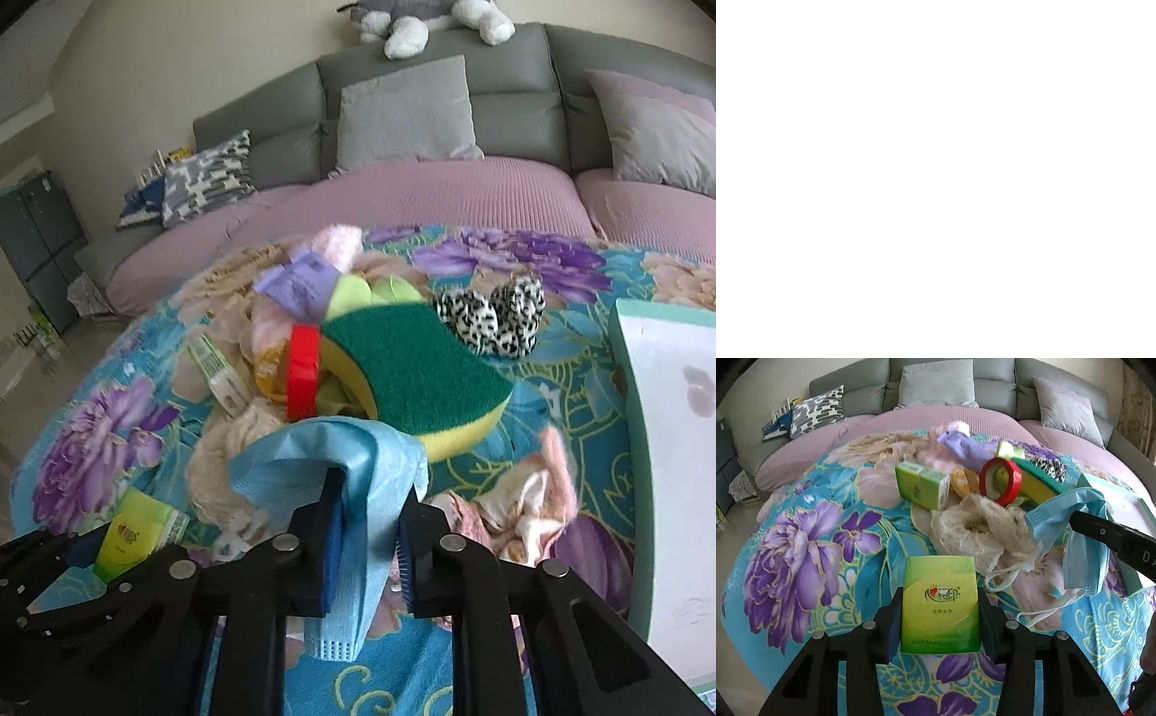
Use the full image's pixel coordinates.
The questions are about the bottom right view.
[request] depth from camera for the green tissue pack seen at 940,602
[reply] about 9.7cm
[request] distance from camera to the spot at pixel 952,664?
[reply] about 10.4cm
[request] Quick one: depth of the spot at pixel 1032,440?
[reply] about 44.7cm
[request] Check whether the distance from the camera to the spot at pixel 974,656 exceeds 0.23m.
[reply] no
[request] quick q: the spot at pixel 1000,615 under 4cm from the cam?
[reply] no
